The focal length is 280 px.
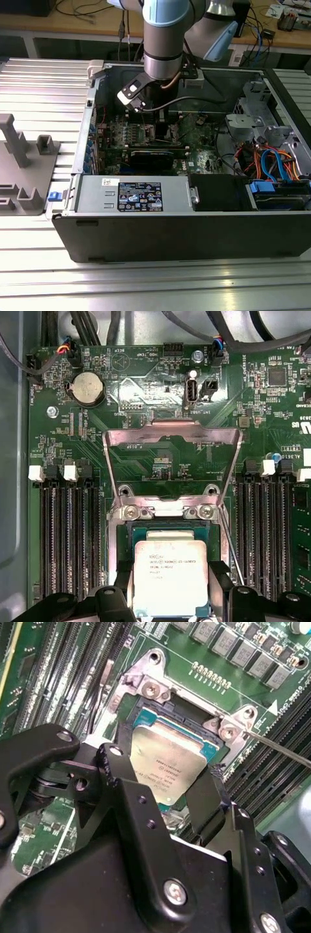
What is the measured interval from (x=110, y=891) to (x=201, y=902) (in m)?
0.03

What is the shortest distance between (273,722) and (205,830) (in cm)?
7.1

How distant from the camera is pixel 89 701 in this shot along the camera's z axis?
5.54 inches

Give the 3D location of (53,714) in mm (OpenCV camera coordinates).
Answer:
(-53, -33, 144)

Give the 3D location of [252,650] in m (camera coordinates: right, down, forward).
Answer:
(0.044, -0.057, 0.126)

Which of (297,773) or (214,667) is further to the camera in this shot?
(297,773)

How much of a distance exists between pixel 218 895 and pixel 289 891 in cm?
3.7

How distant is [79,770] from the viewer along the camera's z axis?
102 mm

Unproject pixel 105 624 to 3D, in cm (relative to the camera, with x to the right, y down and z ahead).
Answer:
(-2.2, -6.8, 12.2)

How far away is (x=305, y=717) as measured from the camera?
0.484 feet

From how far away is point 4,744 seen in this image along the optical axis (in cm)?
8.3

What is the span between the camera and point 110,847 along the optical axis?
0.07 meters

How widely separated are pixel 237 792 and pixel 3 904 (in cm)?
14.4

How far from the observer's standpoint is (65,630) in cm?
12.3

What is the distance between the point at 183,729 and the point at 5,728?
0.09 meters

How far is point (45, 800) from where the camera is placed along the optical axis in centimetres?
10.4

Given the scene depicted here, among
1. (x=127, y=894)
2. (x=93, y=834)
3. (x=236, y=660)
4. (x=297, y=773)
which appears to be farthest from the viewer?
(x=297, y=773)

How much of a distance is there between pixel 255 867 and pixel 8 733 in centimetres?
12.7

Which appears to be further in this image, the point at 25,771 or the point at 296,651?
the point at 296,651

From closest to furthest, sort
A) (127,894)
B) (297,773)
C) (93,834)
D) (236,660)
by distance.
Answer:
(127,894), (93,834), (236,660), (297,773)

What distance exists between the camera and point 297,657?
133mm

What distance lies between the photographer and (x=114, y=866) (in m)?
0.07
